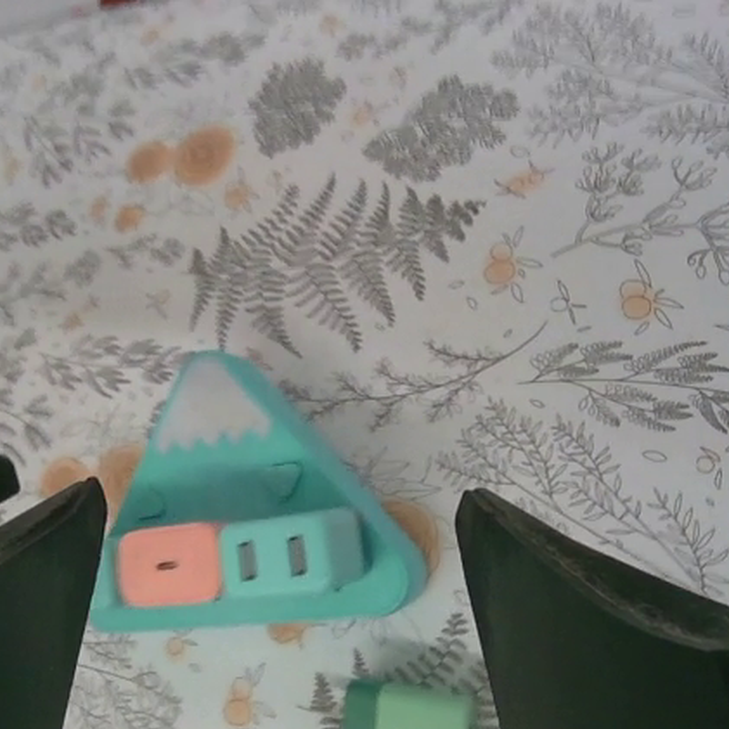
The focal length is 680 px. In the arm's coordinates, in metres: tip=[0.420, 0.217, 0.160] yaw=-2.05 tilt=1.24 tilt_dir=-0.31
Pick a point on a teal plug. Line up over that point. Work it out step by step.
Teal plug: at (293, 558)
Going straight down, the gripper lands at: (442, 568)
Error right in the picture ≈ -0.030 m
Error up in the picture ≈ -0.003 m
Picture right, in the arm's axes = (cos(yaw), sin(yaw)) = (cos(-2.05), sin(-2.05)) = (-0.461, -0.887)
Picture up, in the arm's axes = (-sin(yaw), cos(yaw)) = (0.887, -0.461)
Move = error right × picture right + error up × picture up = -0.030 × (-0.461, -0.887) + (-0.003) × (0.887, -0.461) = (0.011, 0.028) m
New position = tip + move = (0.420, 0.217) + (0.011, 0.028) = (0.431, 0.245) m
Length of the move = √(0.011² + 0.028²) = 0.030 m
Lined up to begin with (within 0.02 m)? 0.030 ≥ 0.02, so no
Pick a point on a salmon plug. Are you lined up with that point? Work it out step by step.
Salmon plug: at (167, 565)
Going straight down, the gripper lands at: (442, 568)
Error right in the picture ≈ -0.080 m
Error up in the picture ≈ -0.003 m
Picture right, in the arm's axes = (cos(yaw), sin(yaw)) = (cos(-2.05), sin(-2.05)) = (-0.461, -0.887)
Picture up, in the arm's axes = (-sin(yaw), cos(yaw)) = (0.887, -0.461)
Move = error right × picture right + error up × picture up = -0.080 × (-0.461, -0.887) + (-0.003) × (0.887, -0.461) = (0.034, 0.072) m
New position = tip + move = (0.420, 0.217) + (0.034, 0.072) = (0.454, 0.289) m
Length of the move = √(0.034² + 0.072²) = 0.080 m
Lined up (within 0.02 m)? 0.080 ≥ 0.02, so no
